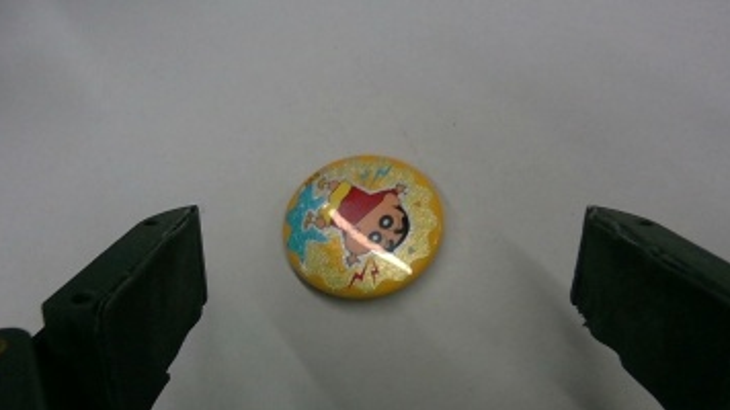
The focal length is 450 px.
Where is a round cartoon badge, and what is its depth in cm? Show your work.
Position in the image: (361, 230)
Edges: (284, 227), (441, 227)
Size in the image = 441 − 284 = 157 px
Real size ≈ 4.2 cm
Depth = focal length × real size ÷ size in the image = 450 × 4.2 ÷ 157 = 12.0 cm
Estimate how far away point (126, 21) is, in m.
0.183
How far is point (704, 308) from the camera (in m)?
0.060
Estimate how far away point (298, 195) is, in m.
0.127
